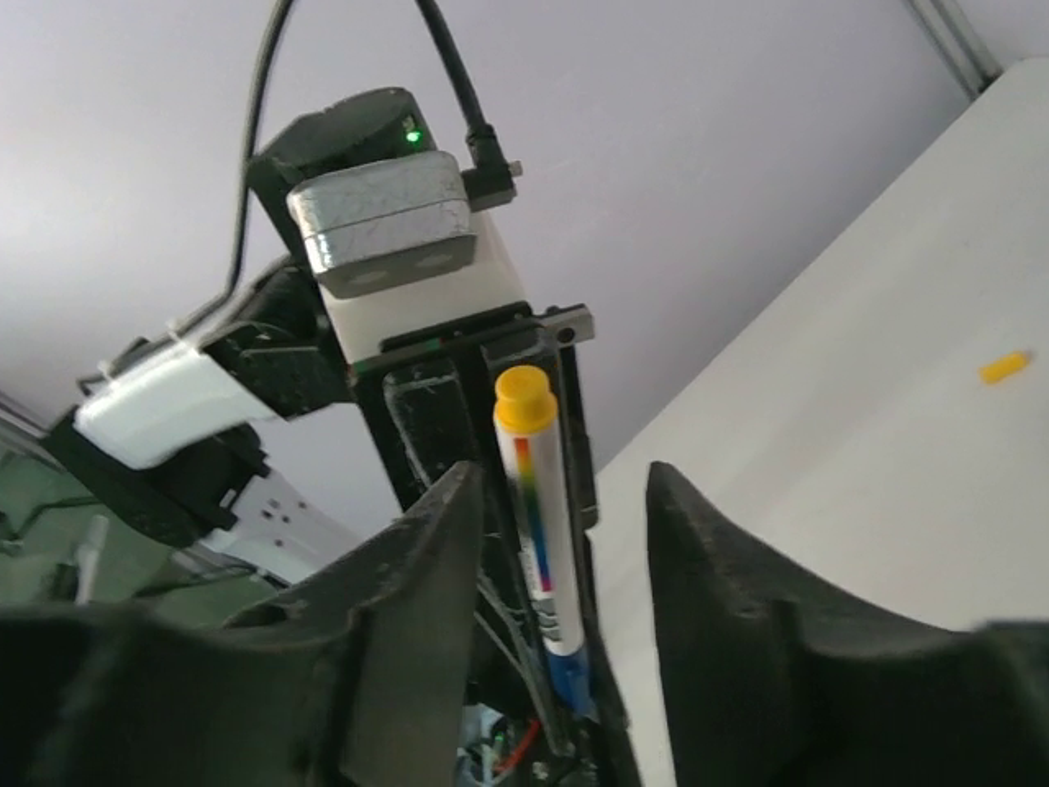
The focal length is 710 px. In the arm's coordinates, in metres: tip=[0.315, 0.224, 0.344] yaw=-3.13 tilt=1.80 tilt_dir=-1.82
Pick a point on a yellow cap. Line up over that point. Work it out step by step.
Yellow cap: pixel (525, 402)
Spot straight below the gripper: below the image
Offset right in the image ≈ 0.017 m
Offset up in the image ≈ -0.017 m, after correcting for the viewing angle (in raw pixels, the point is above the landing spot)
Image right, in the arm's axes = (cos(yaw), sin(yaw)) = (cos(-3.13), sin(-3.13)) = (-1.000, -0.012)
Image up, in the arm's axes = (-sin(yaw), cos(yaw)) = (0.012, -1.000)
Move = offset right × image right + offset up × image up = 0.017 × (-1.000, -0.012) + (-0.017) × (0.012, -1.000) = (-0.017, 0.017) m
Goal = tip + move = (0.315, 0.224) + (-0.017, 0.017) = (0.298, 0.241) m
Distance to move = √((-0.017)² + 0.017²) = 0.024 m
Lined up already (within 0.02 m)? 0.024 ≥ 0.02, so no
